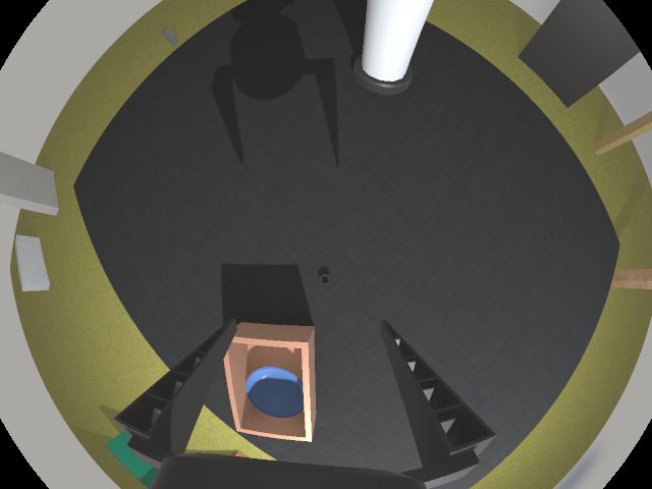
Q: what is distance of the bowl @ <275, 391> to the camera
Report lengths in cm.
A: Approx. 25.1 centimeters
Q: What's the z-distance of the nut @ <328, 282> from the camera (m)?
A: Approx. 0.259 meters
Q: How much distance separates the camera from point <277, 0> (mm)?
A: Approx. 319 millimeters
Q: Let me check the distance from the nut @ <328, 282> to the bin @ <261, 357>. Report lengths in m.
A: Approx. 0.130 meters
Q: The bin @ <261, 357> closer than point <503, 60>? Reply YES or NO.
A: YES
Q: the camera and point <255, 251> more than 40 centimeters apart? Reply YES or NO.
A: NO
